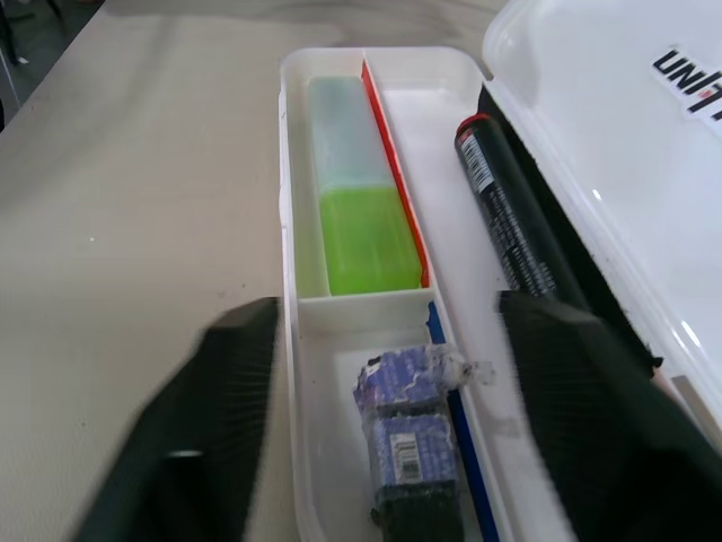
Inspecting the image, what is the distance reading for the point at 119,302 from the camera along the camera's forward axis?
0.14m

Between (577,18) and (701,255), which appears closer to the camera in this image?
(701,255)

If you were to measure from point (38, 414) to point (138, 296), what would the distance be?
0.04 meters

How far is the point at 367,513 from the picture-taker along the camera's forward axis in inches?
4.00

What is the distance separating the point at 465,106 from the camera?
0.21m

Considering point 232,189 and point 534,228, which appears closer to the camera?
point 534,228

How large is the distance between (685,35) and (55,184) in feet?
0.73

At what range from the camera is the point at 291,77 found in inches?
7.68

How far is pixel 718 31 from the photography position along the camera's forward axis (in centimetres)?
12.9

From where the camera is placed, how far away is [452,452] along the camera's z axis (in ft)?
0.32

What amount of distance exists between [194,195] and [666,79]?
164 mm

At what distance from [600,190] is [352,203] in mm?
80

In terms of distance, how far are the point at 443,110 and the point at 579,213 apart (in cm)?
9.2

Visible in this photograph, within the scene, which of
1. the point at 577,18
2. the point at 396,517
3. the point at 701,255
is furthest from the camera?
the point at 577,18

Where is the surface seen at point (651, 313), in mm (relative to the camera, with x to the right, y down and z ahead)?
(77, 11, 114)

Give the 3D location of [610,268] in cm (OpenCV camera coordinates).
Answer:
(7.3, -0.1, 12.5)

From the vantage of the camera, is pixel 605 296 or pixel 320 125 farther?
pixel 320 125

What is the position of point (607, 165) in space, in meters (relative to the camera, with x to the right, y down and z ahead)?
(0.082, -0.034, 0.143)

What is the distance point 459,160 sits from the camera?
7.17 inches

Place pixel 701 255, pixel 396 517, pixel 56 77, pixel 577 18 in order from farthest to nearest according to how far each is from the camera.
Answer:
1. pixel 56 77
2. pixel 577 18
3. pixel 701 255
4. pixel 396 517

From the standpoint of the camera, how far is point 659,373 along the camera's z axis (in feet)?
0.35

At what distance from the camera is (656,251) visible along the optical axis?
0.12 meters

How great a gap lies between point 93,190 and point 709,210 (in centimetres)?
20.3
